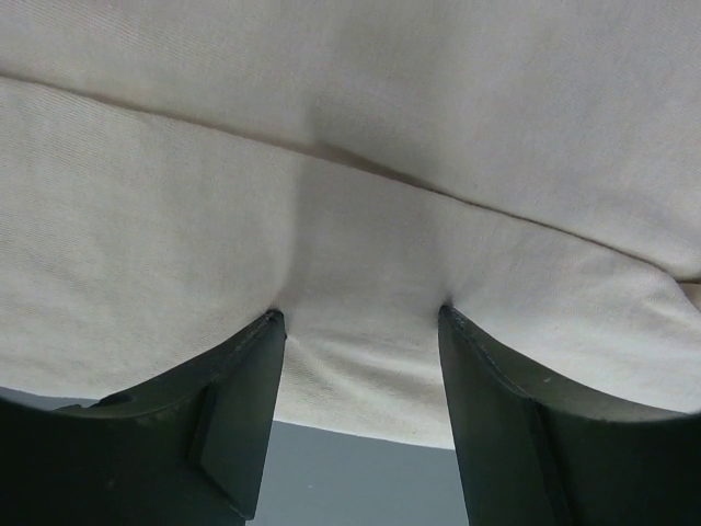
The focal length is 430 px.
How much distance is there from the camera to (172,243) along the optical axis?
0.427 feet

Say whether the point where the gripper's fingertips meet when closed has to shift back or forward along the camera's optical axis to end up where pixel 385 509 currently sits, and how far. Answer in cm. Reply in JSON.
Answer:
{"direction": "forward", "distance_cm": 6.6}

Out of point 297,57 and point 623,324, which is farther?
point 623,324

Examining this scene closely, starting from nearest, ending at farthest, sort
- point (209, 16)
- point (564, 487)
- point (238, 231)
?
1. point (564, 487)
2. point (209, 16)
3. point (238, 231)

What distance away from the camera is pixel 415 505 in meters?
0.214

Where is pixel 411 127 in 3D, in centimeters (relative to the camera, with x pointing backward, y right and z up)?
(-11.4, 1.5, 3.6)

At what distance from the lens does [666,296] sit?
0.140 m

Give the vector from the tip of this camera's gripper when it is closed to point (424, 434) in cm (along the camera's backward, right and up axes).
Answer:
(-3.0, 2.8, -5.3)

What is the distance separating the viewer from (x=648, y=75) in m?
0.109

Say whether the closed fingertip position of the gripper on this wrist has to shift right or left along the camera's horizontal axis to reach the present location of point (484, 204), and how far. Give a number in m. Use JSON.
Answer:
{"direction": "right", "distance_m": 0.037}

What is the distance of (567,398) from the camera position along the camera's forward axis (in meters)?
0.072

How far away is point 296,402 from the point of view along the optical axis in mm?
168

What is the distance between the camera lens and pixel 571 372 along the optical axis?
160 mm

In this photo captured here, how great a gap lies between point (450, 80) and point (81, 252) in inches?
4.69

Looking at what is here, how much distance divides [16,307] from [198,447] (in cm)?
10.8

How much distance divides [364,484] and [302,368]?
0.276 feet

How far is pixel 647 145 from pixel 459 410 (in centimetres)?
9.1

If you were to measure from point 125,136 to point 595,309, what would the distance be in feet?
0.504

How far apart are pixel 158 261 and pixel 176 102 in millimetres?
50

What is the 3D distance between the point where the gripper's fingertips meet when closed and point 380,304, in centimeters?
1.1

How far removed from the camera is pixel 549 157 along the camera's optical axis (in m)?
0.120

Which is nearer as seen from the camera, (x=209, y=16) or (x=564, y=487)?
(x=564, y=487)

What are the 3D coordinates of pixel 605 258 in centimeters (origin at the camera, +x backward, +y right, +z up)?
(-13.5, 7.9, 0.2)

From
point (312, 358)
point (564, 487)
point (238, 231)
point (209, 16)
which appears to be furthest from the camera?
point (312, 358)

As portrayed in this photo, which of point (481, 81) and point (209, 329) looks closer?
point (481, 81)

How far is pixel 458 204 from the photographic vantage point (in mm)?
126

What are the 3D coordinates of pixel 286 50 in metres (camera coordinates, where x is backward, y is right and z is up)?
(-0.104, -0.017, 0.052)
